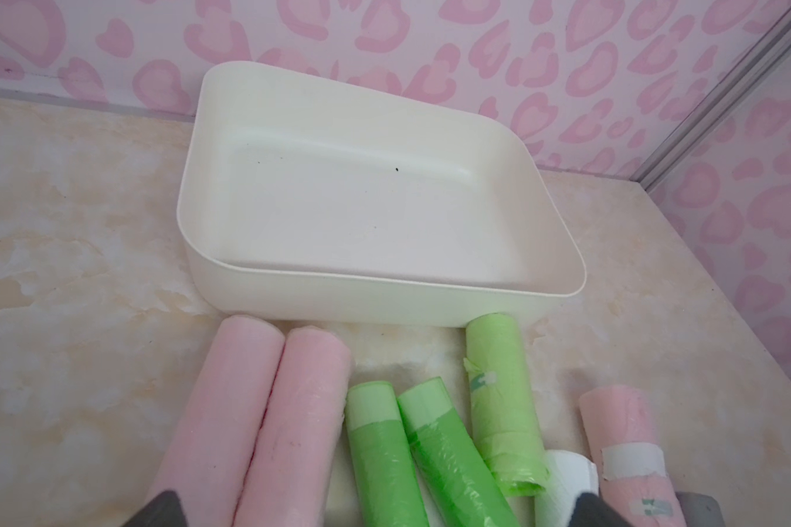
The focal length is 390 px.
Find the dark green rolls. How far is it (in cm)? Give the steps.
Location: (403, 488)
Endpoints: (364, 520), (425, 509)
Apparent size = sqrt((425 - 364)^2 + (520 - 509)^2) = 62 px
Actual size ≈ 3.8 cm
Distance = focal length * actual size / apparent size = 390 * 3.8 / 62 = 23.9 cm
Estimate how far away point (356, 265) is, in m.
0.388
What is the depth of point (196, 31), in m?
0.408
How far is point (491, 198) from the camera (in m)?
0.506
